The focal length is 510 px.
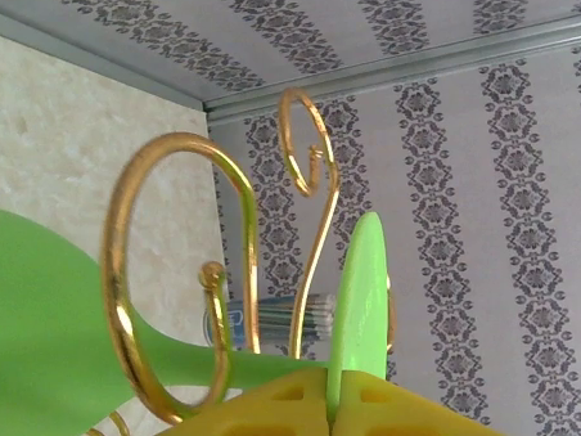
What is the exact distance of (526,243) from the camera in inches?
29.10

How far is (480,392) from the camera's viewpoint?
763 millimetres

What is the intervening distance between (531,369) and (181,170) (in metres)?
0.60

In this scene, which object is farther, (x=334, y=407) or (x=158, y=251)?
(x=158, y=251)

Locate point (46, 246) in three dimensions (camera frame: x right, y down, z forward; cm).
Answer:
(-6.2, 0.7, 13.3)

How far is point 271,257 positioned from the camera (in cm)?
88.1

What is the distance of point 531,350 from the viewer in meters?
0.74

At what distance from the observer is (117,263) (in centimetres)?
8.4

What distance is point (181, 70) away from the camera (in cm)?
73.8

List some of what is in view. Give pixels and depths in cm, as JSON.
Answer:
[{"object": "bowl", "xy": [1, 349], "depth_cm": 11.8}]

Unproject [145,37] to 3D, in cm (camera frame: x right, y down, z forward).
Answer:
(-17.5, -21.9, 62.2)

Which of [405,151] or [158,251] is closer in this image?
[158,251]

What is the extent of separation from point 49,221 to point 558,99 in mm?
692

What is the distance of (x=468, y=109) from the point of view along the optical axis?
2.514ft

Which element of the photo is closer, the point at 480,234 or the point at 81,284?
the point at 81,284

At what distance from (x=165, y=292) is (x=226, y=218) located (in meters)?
0.25

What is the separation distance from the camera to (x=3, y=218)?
0.448 feet

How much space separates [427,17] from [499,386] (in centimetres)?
55.1
